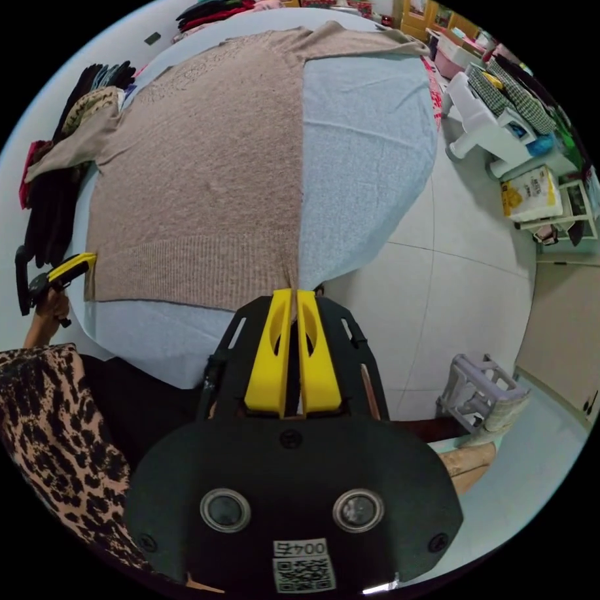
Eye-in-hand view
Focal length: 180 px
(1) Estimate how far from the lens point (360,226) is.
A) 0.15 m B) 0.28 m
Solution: A
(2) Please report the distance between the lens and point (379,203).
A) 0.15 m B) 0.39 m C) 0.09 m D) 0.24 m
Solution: A
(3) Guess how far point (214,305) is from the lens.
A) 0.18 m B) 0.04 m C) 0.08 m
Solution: A
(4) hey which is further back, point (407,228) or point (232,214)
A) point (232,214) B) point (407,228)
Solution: B
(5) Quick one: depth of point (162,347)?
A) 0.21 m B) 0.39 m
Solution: A
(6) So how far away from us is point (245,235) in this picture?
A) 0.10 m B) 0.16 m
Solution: B
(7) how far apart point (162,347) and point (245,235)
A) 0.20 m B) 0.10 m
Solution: A
